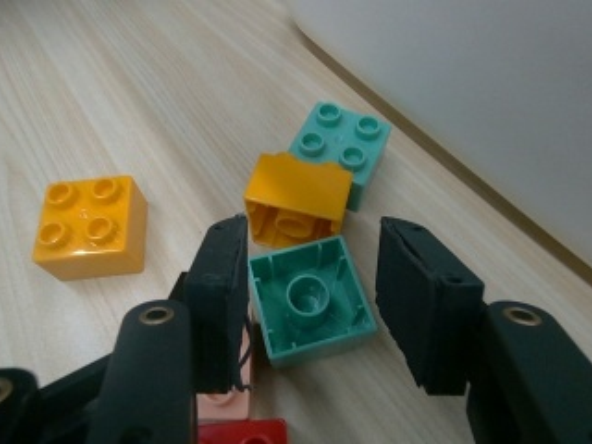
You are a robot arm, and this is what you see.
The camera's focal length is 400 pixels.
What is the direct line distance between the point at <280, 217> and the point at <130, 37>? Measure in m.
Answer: 0.15 m
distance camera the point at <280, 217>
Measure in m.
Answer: 0.13 m
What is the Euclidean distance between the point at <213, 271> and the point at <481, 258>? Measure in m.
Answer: 0.11 m
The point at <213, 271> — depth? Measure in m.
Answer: 0.08 m
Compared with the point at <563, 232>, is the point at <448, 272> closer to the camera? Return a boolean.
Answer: true
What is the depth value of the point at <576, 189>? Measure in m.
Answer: 0.12 m
